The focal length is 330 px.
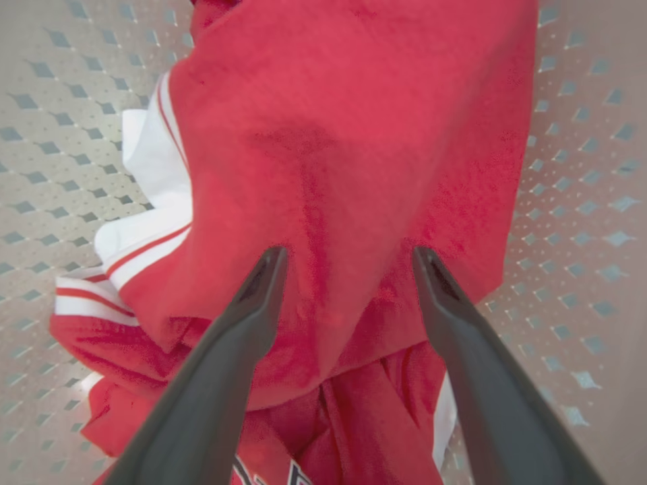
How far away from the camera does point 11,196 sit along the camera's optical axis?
0.132m

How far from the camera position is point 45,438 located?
0.163 m

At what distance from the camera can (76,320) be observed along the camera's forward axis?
0.153 m

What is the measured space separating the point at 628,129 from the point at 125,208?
22.2cm

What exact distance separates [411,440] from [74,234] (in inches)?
7.09

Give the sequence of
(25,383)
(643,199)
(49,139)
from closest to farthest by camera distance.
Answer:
(643,199) < (49,139) < (25,383)

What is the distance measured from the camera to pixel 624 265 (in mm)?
94

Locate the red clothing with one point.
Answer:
(348, 135)

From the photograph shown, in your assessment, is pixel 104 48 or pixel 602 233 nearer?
pixel 602 233

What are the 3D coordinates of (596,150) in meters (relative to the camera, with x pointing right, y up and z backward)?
(0.098, 0.033, -0.106)

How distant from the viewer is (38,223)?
5.73 inches

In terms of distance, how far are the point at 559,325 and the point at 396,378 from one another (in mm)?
74

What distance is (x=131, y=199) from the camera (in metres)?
0.184

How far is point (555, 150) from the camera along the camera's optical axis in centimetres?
12.5

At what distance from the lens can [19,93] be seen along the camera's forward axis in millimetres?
120

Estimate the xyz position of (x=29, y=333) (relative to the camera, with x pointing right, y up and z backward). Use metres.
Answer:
(-0.130, -0.040, -0.155)

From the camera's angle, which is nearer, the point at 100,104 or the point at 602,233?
the point at 602,233

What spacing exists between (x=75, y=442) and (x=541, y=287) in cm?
23.4
